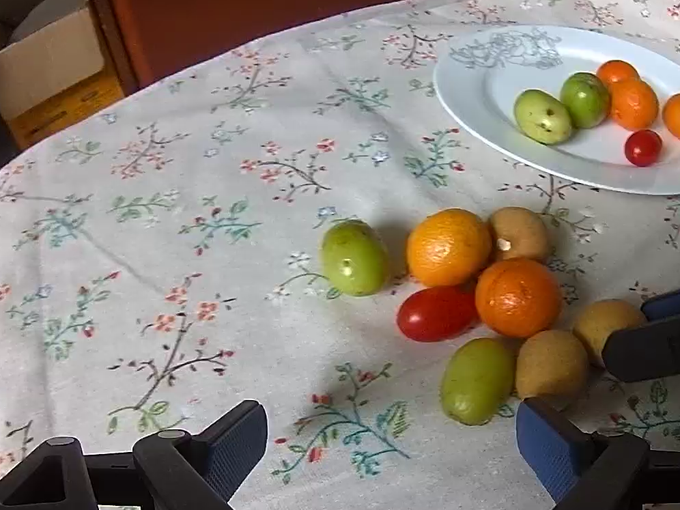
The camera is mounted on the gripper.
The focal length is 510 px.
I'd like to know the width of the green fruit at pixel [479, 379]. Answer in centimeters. 2.3 cm
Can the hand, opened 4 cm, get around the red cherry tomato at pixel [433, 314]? yep
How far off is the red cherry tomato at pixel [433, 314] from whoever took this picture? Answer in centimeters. 18.7 cm
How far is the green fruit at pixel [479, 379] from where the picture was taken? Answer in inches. 6.5 in
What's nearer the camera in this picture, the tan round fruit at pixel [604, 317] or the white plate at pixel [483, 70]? the tan round fruit
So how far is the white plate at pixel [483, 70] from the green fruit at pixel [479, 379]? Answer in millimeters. 229 mm
